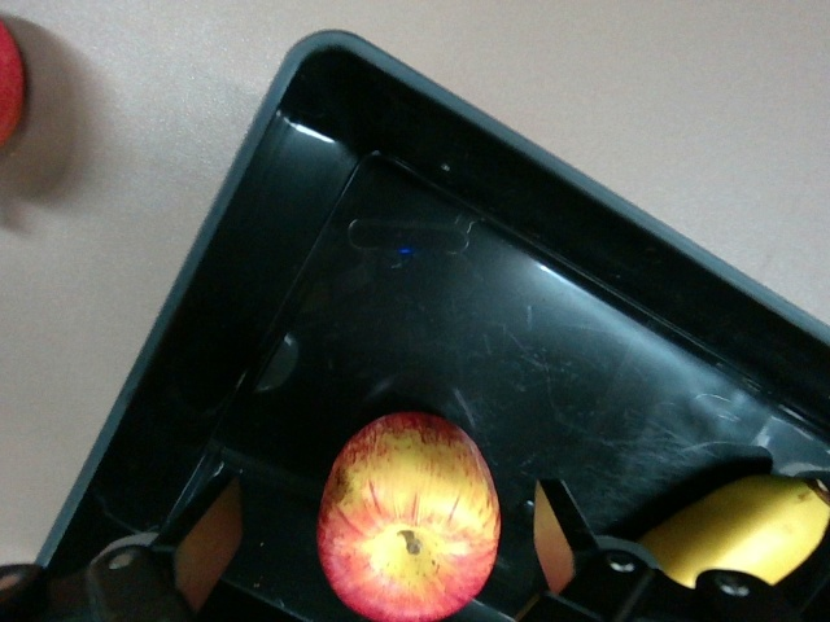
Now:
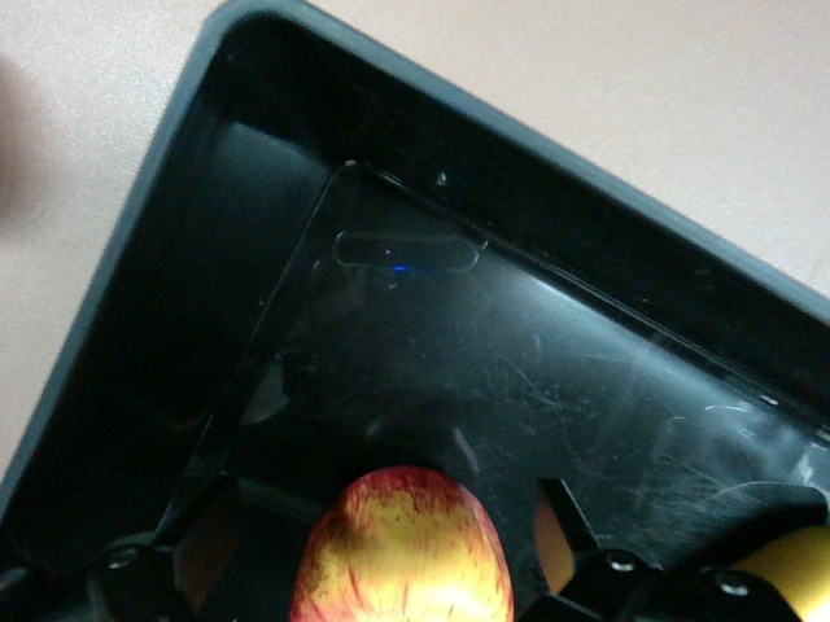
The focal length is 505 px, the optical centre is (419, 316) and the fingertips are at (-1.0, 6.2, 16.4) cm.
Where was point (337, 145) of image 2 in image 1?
[364, 138]
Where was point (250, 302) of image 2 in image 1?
[281, 282]
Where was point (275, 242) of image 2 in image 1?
[304, 225]
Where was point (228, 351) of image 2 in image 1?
[259, 320]
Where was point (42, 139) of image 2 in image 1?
[109, 124]
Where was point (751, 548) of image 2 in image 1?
[705, 492]
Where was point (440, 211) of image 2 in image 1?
[446, 199]
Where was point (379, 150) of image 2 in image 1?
[397, 142]
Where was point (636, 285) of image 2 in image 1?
[611, 264]
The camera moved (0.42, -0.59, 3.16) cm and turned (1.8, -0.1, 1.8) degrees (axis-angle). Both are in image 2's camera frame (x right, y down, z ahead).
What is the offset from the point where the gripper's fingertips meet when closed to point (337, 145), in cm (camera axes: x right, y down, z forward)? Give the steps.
Same point in image 1: (364, 138)
Lens distortion: small
Corrected for the turn = (364, 138) rotated by (-1.8, 0.1, -1.8) degrees = (360, 157)
Disparity in x = 360 − 337 = 23 px
Pixels from centre = 360 − 419 = -59 px
Depth = (focal length × move right − pixels from centre × move ahead) ÷ disparity = (505 × 0.42 − (-59) × 3.16) ÷ 23 = (212.1 − (-186.44)) ÷ 23 = 398.54 ÷ 23 = 17.3 cm
Right of the camera = (x − centre x) × depth ÷ focal length = (337 − 419) × 17.3 ÷ 505 = -2.8 cm
Down from the camera = (y − centre y) × depth ÷ focal length = (145 − 316) × 17.3 ÷ 505 = -5.9 cm
Offset = (right, down, depth) − fingertips = (-2.8, -5.9, 17.3) − (-1.0, 6.2, 16.4) = (-1.8, -12.1, 0.9) cm
Between the fingers? no
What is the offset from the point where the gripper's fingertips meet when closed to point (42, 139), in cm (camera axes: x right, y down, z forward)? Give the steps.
Same point in image 1: (109, 124)
Lens distortion: small
Corrected for the turn = (109, 124) rotated by (-1.8, 0.1, -1.8) degrees = (108, 152)
Disparity in x = 108 − 42 = 66 px
Pixels from centre = 108 − 419 = -311 px
Depth = (focal length × move right − pixels from centre × move ahead) ÷ disparity = (505 × 0.42 − (-311) × 3.16) ÷ 66 = (212.1 − (-982.76)) ÷ 66 = 1194.86 ÷ 66 = 18.1 cm
Right of the camera ≈ -13.7 cm
Down from the camera ≈ -6.5 cm
Offset = (right, down, depth) − fingertips = (-13.7, -6.5, 18.1) − (-1.0, 6.2, 16.4) = (-12.7, -12.7, 1.7) cm
Between the fingers? no
